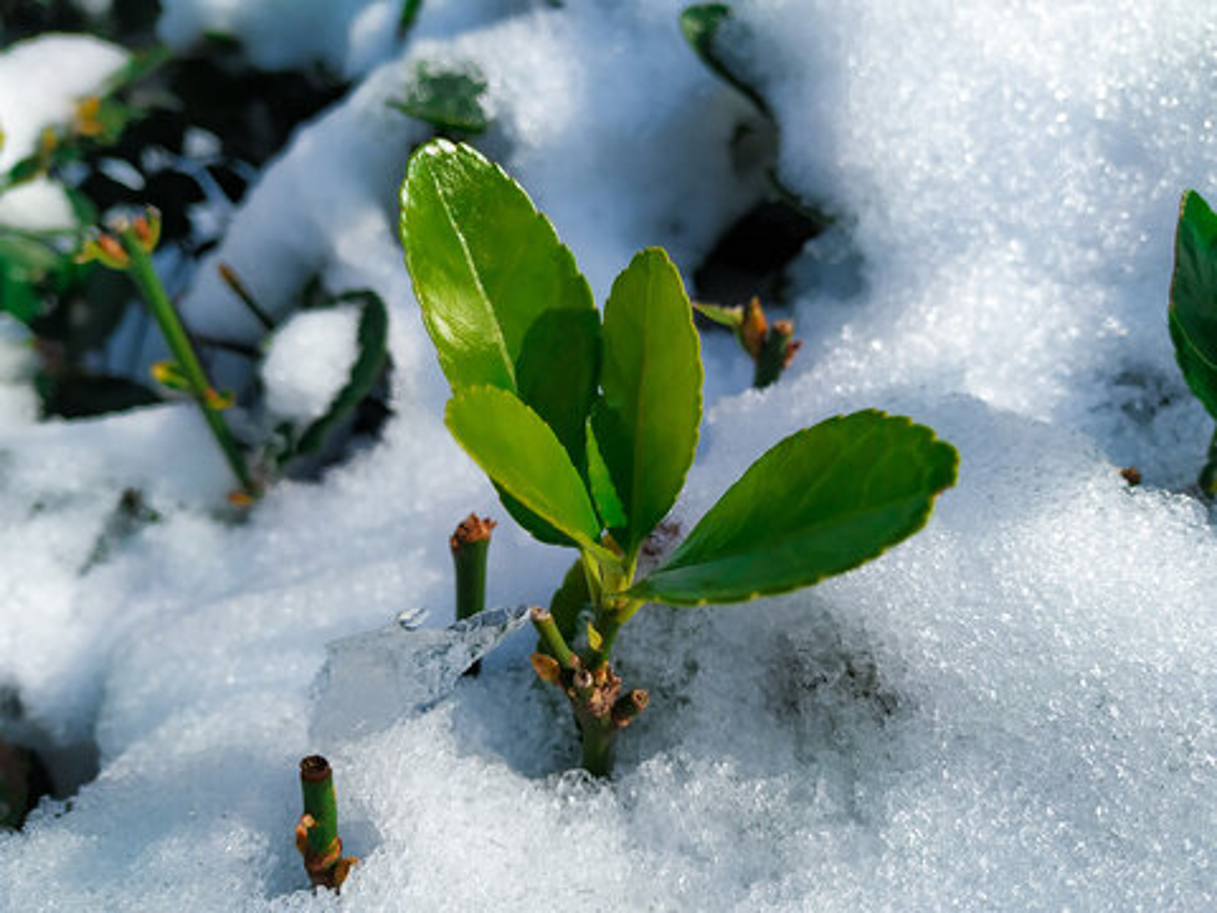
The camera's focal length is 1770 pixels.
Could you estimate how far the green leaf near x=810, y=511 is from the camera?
Close to 0.221 m.
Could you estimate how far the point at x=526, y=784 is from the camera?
Close to 0.277 m.
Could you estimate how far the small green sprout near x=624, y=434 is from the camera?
Close to 0.246 m.
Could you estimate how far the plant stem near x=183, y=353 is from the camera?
Close to 0.346 m.
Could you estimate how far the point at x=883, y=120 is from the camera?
Close to 0.350 m.
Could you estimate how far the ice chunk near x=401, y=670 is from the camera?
Close to 0.269 m.
